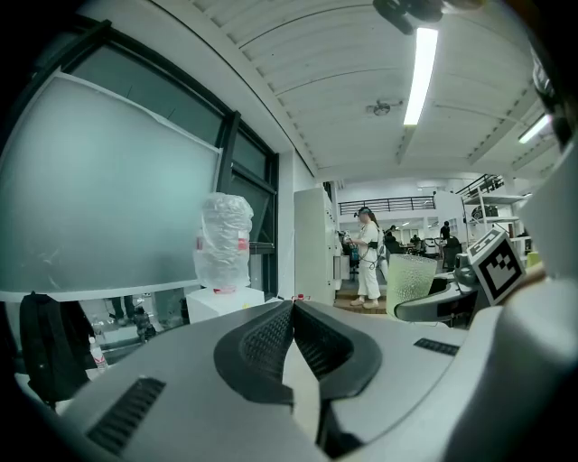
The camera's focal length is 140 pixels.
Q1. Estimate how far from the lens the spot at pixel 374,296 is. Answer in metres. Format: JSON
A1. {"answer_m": 1.96}

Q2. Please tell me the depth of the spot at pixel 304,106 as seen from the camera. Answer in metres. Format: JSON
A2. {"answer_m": 1.54}

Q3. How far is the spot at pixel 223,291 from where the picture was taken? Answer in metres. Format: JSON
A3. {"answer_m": 0.58}

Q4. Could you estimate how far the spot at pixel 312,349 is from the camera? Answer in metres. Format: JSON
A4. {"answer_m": 0.08}

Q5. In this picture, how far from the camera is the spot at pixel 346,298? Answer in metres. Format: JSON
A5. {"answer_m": 2.33}

